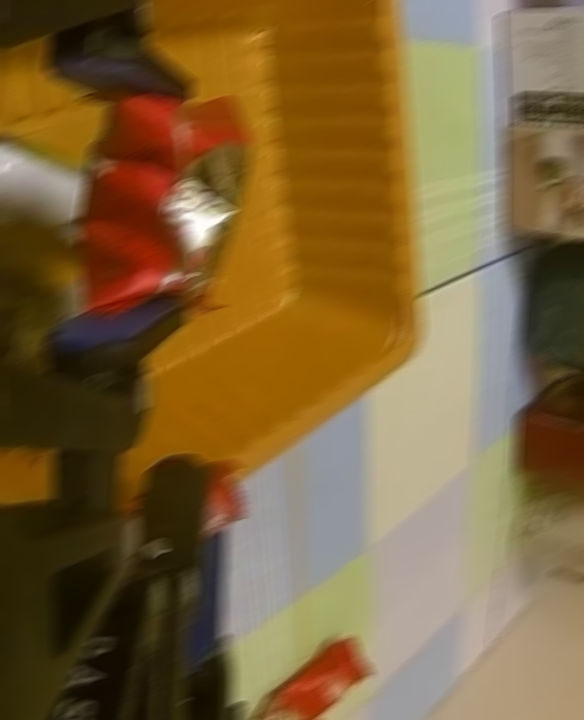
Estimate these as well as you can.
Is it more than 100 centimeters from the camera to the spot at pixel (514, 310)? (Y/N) N
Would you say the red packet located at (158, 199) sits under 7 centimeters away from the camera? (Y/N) N
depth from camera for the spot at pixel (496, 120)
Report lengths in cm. The camera sees the spot at pixel (496, 120) at a depth of 48 centimeters.
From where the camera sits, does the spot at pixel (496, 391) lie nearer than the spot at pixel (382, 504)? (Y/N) N
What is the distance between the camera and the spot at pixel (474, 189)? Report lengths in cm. The spot at pixel (474, 189) is at a depth of 48 centimeters.
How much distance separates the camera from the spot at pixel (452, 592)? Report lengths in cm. The spot at pixel (452, 592) has a depth from the camera of 60 centimeters.
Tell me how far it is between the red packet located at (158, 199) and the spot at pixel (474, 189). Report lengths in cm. Measured in 3D, the distance from the red packet located at (158, 199) to the spot at pixel (474, 189) is 40 centimeters.
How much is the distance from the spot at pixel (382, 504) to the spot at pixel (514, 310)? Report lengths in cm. The estimated distance from the spot at pixel (514, 310) to the spot at pixel (382, 504) is 21 centimeters.
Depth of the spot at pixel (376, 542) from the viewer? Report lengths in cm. In camera coordinates, the spot at pixel (376, 542) has a depth of 48 centimeters.
